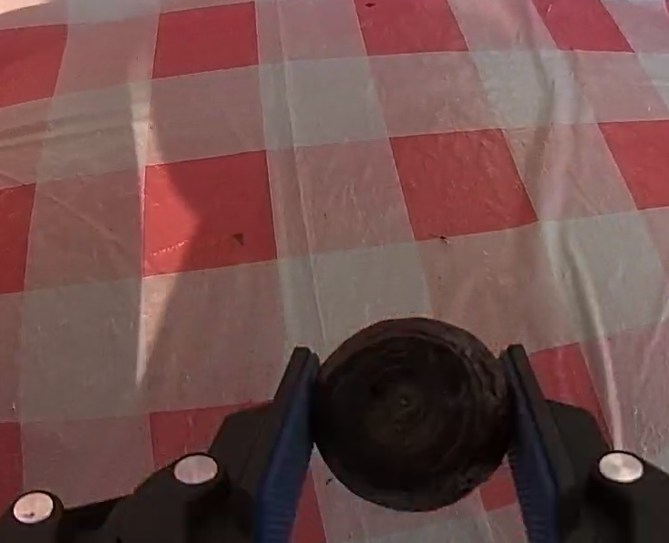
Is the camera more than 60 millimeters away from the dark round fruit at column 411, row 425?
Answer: yes
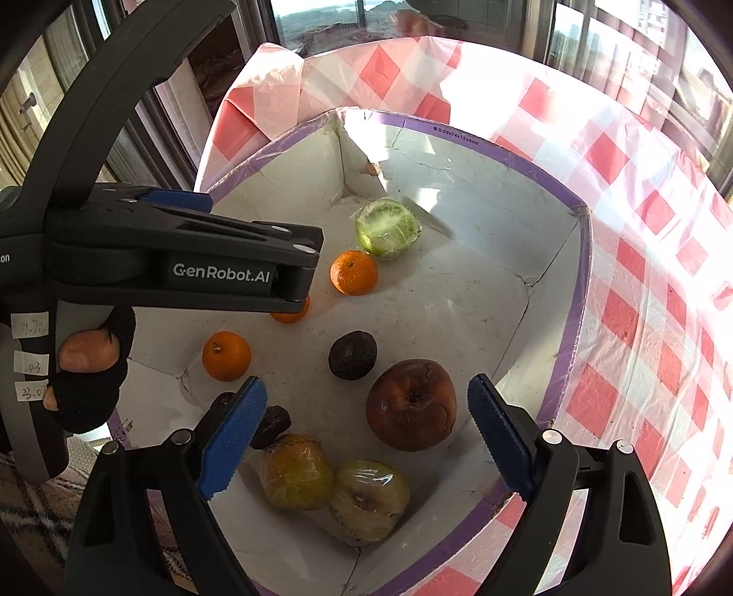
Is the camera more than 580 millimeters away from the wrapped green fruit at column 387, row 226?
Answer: no
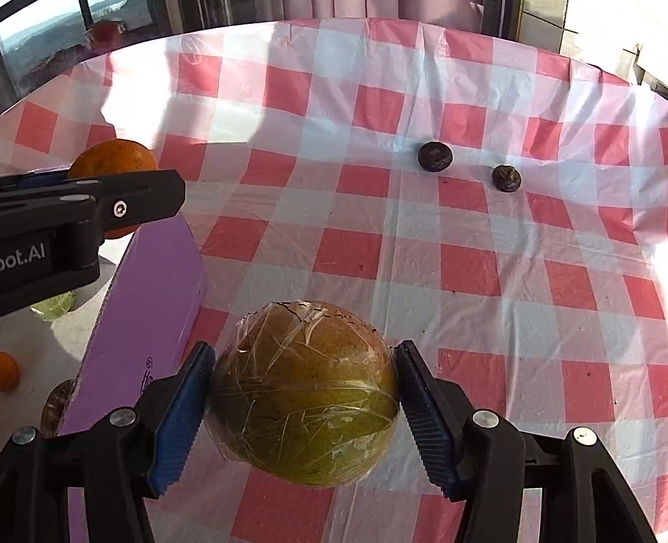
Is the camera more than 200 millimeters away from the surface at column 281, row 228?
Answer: yes
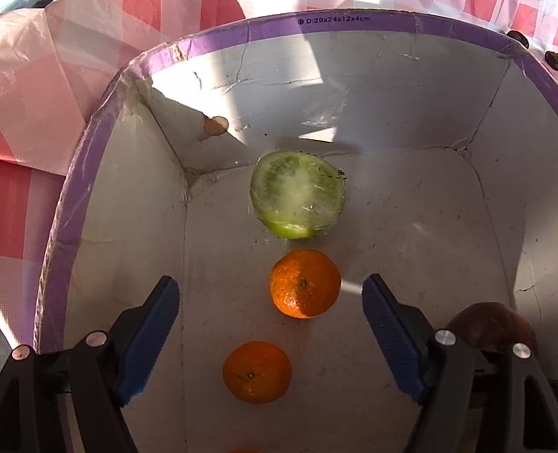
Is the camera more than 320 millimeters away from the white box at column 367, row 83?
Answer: no
